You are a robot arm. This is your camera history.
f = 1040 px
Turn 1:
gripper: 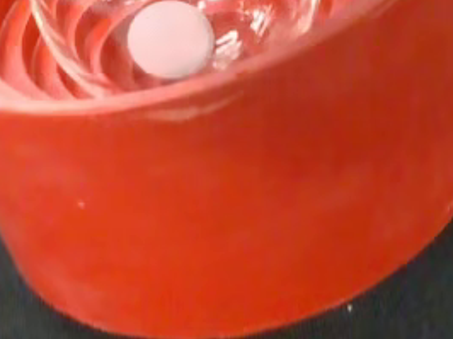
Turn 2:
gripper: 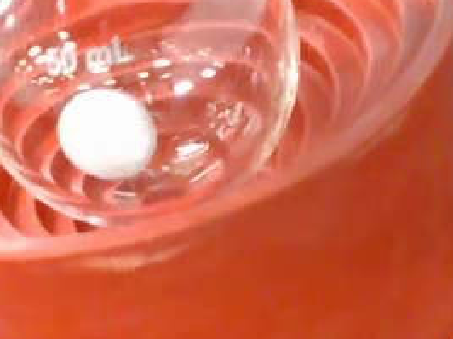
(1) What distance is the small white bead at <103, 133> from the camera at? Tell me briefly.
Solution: It's 0.138 m away.
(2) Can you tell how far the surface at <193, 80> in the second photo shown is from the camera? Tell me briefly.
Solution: 0.140 m, roughly.
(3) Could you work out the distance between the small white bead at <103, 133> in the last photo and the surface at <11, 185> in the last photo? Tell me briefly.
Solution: Straight line: 0.032 m.
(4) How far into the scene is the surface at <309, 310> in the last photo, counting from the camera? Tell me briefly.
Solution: The depth is 0.128 m.
